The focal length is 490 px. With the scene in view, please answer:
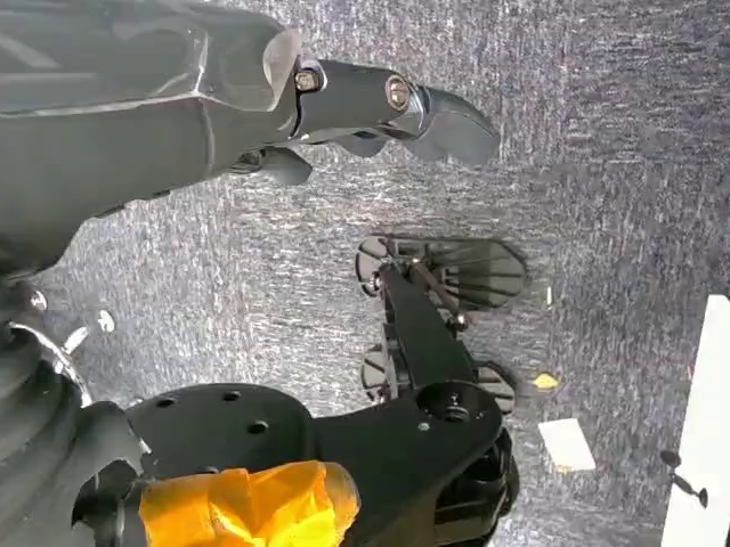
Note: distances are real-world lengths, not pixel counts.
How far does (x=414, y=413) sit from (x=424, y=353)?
0.078 meters

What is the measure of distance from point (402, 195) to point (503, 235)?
112 millimetres

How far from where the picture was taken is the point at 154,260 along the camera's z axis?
0.697m

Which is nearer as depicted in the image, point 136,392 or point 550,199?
point 550,199

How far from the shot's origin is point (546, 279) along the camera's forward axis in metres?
0.483

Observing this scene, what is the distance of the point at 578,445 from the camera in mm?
516

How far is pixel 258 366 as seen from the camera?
0.684m

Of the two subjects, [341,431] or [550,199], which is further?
[550,199]

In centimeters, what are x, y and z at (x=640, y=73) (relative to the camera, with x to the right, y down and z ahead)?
(22.8, -16.6, 40.2)

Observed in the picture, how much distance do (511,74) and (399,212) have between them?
0.560 feet

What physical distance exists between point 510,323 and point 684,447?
19.7 centimetres

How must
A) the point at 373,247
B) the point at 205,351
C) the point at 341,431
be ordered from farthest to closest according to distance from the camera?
the point at 205,351
the point at 373,247
the point at 341,431

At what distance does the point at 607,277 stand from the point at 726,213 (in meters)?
0.107

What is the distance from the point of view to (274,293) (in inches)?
24.81

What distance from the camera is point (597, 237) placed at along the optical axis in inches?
17.84

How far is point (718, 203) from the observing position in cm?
40.7

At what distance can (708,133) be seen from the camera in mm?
396

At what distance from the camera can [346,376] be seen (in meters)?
0.627

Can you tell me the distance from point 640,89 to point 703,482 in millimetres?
336

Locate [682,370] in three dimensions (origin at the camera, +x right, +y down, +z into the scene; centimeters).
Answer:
(29.9, 9.2, 45.3)

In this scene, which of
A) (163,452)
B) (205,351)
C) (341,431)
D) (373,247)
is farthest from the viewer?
(205,351)

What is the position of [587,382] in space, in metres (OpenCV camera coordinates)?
(0.228, 0.111, 0.494)
